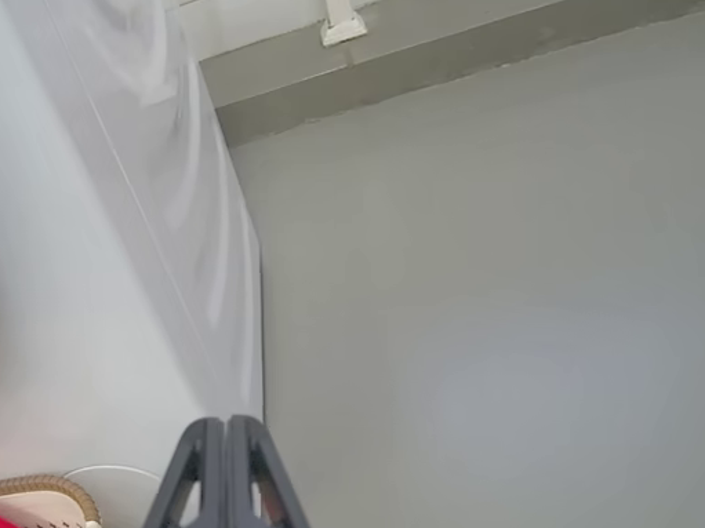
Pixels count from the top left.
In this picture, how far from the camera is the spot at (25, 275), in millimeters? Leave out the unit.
390

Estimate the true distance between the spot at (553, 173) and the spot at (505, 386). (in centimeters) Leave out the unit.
38.3

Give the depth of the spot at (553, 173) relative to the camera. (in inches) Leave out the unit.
38.6

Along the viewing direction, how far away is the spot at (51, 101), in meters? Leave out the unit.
0.344

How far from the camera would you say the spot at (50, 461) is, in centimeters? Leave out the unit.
48.9

